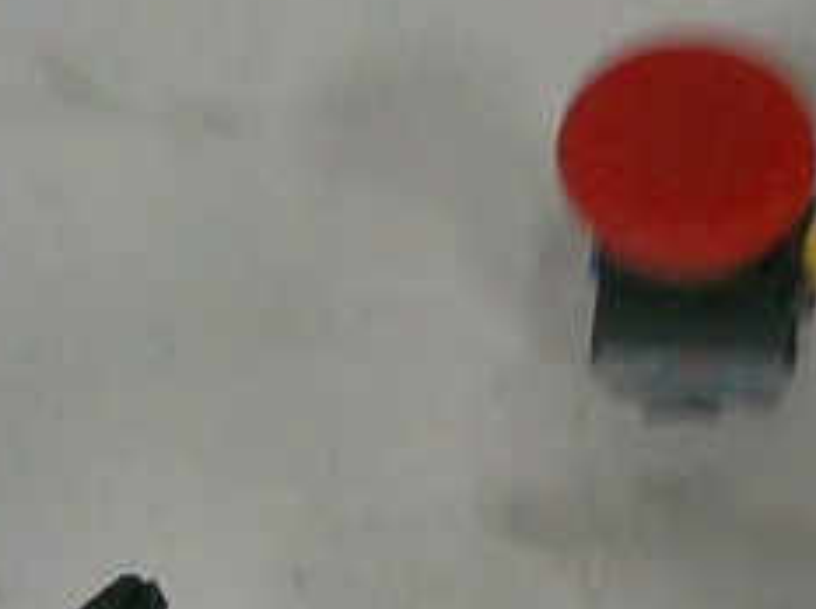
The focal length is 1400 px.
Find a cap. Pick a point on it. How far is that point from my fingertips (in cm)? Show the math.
Where the fingertips would meet: at (679, 582), depth: about 10.0 cm
Cap: at (688, 145), depth: about 20.2 cm
Ahead = object depth - fingertip depth = 20.2 - 10.0 = 10.2 cm
Right of the fingertips: about 0.9 cm
Down from the fingertips: about -4.0 cm
Distance = sqrt(ahead^2 + right^2 + down^2) = sqrt(10.2^2 + 0.9^2 + (-4.0)^2) = 11.0 cm
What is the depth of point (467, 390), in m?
0.27
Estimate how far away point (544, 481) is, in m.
0.26
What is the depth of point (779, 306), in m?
0.23
